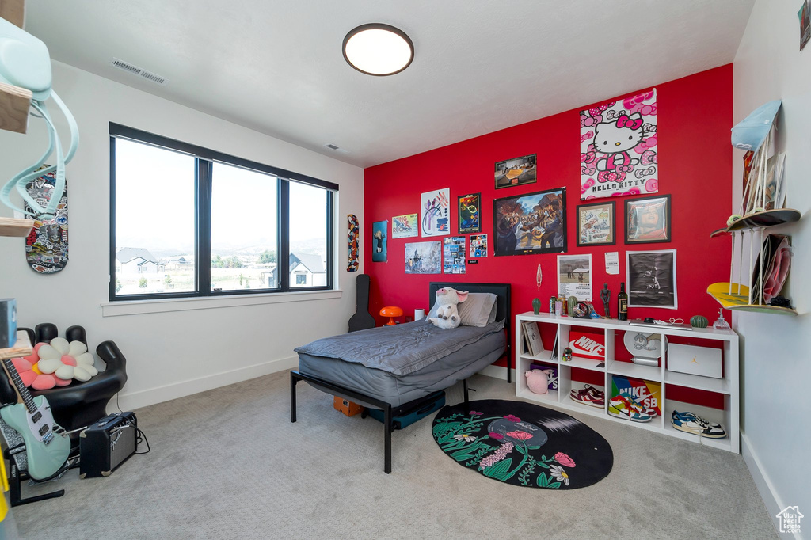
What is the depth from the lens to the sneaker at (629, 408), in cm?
265.4
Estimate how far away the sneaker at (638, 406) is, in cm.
269.3
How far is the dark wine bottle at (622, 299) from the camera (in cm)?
288.5
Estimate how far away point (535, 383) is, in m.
3.123
